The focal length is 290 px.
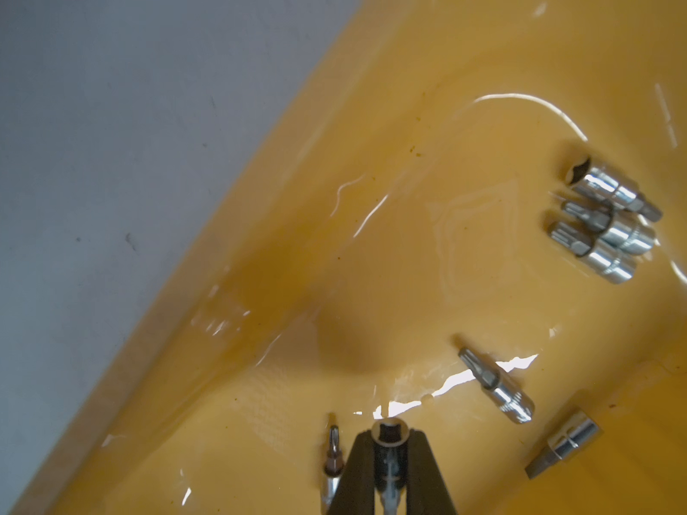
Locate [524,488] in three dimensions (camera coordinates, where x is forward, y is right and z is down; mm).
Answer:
(127, 86, 102)

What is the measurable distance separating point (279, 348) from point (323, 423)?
0.04 meters

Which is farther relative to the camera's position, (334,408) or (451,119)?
(334,408)

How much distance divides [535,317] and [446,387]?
0.05 m

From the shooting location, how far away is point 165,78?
4.28 inches

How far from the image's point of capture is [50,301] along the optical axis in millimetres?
126

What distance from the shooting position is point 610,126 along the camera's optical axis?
0.313 feet

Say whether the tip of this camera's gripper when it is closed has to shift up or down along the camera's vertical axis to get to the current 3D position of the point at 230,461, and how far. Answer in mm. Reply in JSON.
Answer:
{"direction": "down", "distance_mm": 31}

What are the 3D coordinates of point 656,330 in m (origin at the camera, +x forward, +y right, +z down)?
(0.109, 0.130, 0.028)

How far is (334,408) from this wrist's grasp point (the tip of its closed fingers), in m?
0.03

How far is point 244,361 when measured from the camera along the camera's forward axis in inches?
4.74

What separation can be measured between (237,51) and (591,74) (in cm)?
12.2

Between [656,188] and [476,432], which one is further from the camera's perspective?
[476,432]

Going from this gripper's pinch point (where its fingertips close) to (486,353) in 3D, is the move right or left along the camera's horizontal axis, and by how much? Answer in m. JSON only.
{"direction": "right", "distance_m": 0.053}

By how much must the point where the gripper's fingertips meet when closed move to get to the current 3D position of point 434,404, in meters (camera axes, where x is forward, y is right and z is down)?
(0.029, 0.033, 0.007)

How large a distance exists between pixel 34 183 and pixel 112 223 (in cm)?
2.9

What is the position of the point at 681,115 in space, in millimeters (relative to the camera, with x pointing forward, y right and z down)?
(93, 118, -47)

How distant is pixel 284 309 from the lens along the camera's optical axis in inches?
4.60

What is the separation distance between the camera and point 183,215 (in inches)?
4.59

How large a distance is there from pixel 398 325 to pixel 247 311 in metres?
0.06

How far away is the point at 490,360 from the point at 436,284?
1.59 inches

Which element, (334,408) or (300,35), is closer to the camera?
(300,35)

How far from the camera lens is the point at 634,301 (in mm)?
107

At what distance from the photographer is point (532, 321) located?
112 mm

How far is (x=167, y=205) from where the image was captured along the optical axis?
11.6 cm
